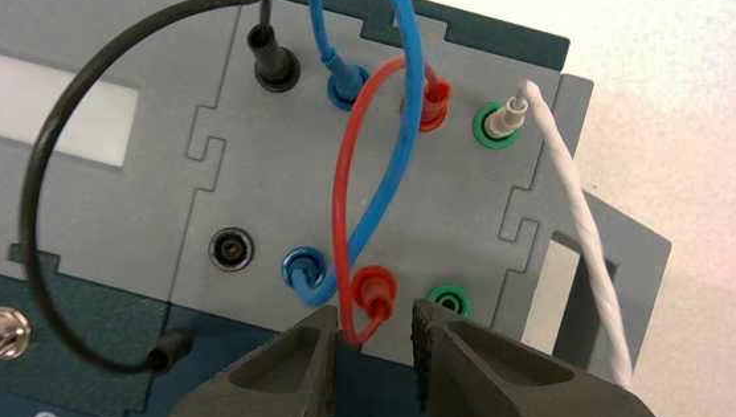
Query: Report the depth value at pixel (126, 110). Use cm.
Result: 17.2 centimeters
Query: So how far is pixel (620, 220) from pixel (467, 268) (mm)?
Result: 49 millimeters
